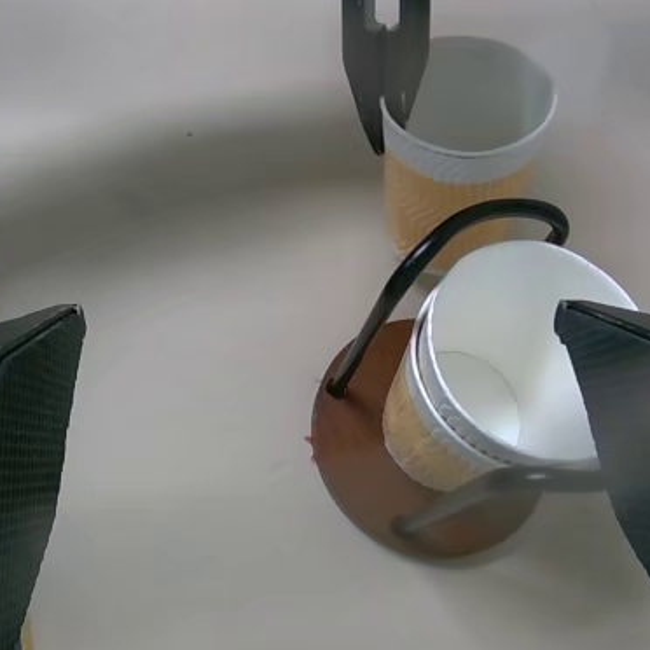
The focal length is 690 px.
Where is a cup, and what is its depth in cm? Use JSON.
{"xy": [465, 165], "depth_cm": 27.0}
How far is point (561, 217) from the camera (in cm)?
23.2
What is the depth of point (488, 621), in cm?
27.2
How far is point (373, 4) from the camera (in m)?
0.272
